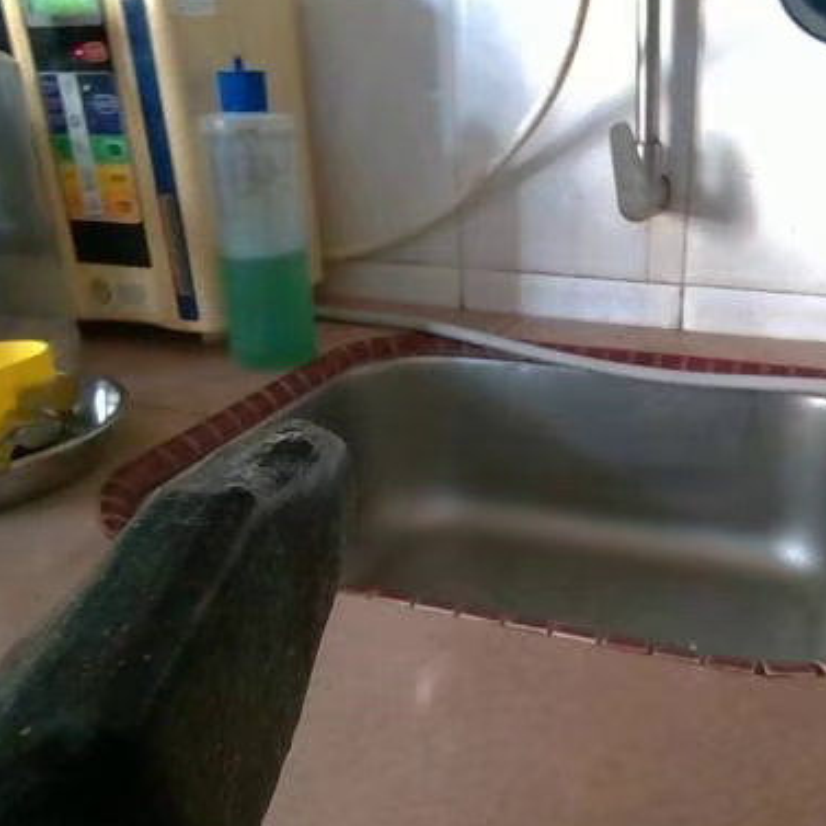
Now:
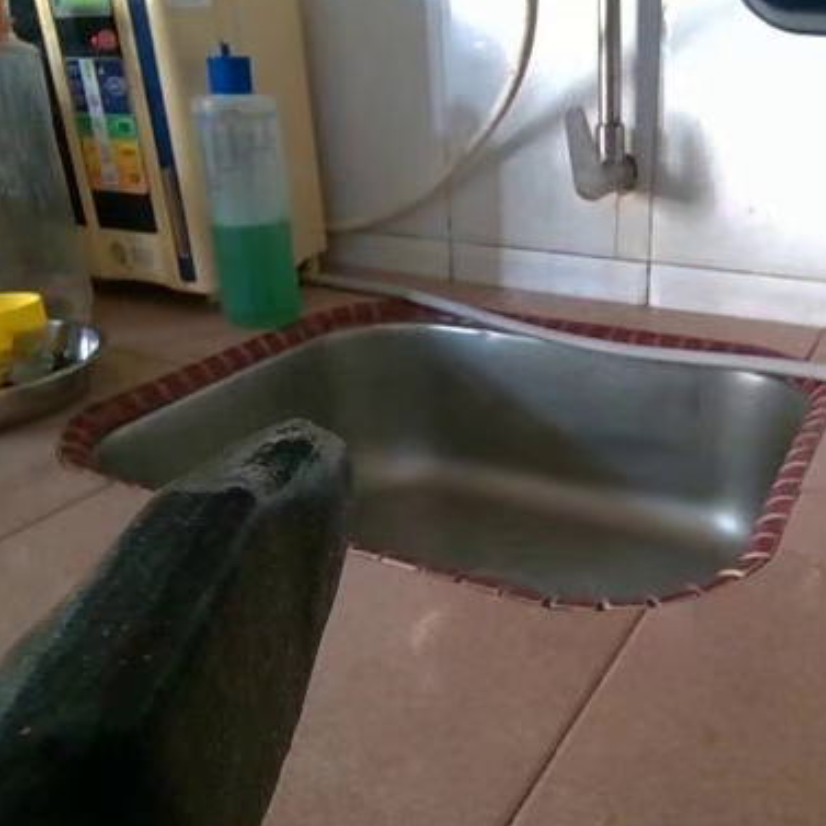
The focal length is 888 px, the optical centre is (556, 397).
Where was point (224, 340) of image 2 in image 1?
[242, 385]
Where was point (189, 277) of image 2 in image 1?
[190, 315]
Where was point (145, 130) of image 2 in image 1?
[140, 152]
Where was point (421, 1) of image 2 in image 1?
[430, 14]
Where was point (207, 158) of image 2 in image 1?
[220, 183]
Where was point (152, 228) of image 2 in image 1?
[144, 262]
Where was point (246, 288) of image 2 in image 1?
[261, 325]
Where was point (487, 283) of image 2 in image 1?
[504, 311]
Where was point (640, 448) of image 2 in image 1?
[692, 478]
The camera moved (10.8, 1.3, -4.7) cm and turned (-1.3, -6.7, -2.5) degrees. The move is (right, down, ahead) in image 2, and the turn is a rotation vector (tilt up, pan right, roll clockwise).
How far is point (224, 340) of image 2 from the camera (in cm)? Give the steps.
In image 1: (242, 385)
Lens distortion: small
Without the rotation = (242, 385) rotated by (1.3, 6.7, 2.5) degrees = (356, 355)
Disparity in x = 356 - 224 = 132 px
Pixels from centre = 356 - 556 = -200 px
Depth = (focal length · move right - pixels from centre · move ahead) / disparity = (888 · 10.8 - (-200) · (-4.7)) / 132 = (9590.4 - 940) / 132 = 8650.4 / 132 = 65.5 cm
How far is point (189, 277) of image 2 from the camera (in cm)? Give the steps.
In image 1: (190, 315)
Lens distortion: small
Without the rotation = (190, 315) rotated by (1.3, 6.7, 2.5) degrees = (310, 285)
Disparity in x = 310 - 189 = 121 px
Pixels from centre = 310 - 556 = -246 px
Depth = (focal length · move right - pixels from centre · move ahead) / disparity = (888 · 10.8 - (-246) · (-4.7)) / 121 = (9590.4 - 1156.2) / 121 = 8434.2 / 121 = 69.7 cm
